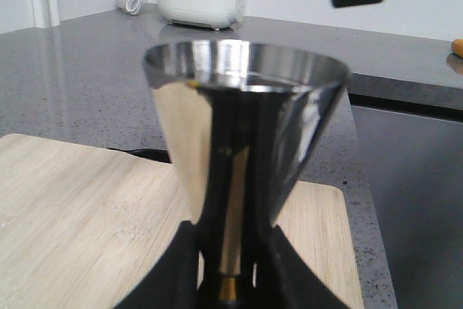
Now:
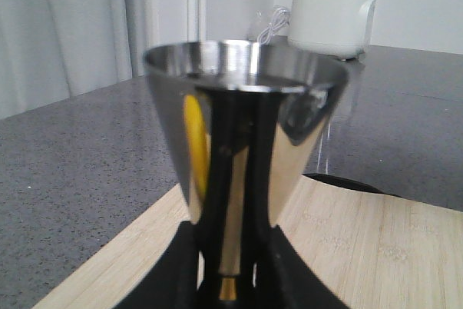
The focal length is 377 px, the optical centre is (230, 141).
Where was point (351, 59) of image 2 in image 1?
[226, 28]
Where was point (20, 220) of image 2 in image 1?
out of view
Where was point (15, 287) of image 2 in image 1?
out of view
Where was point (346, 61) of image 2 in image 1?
[221, 30]
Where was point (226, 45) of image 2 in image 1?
moved
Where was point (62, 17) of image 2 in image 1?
out of view
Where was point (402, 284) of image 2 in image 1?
hidden
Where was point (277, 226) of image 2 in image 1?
on the gripper
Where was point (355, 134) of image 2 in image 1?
hidden
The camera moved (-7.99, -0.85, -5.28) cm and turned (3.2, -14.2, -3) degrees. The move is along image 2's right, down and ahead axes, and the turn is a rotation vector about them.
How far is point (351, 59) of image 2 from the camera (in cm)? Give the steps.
Match in image 1: (226, 28)
Lens distortion: small
Without the rotation = (226, 28) rotated by (-3.2, 14.2, 3) degrees = (326, 50)
Parallax in x = 326 - 351 = -25 px
Pixels from centre = 326 - 230 = 96 px
Depth = (focal length * move right - pixels from centre * move ahead) / parallax = (377 * (-7.99) - 96 * (-5.28)) / (-25) = (-3012.23 - (-506.88)) / (-25) = -2505.35 / (-25) = 100.2 cm
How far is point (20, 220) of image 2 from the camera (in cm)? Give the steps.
Match in image 1: out of view, so can't triangulate
Depth by eye ≈ 32.2 cm
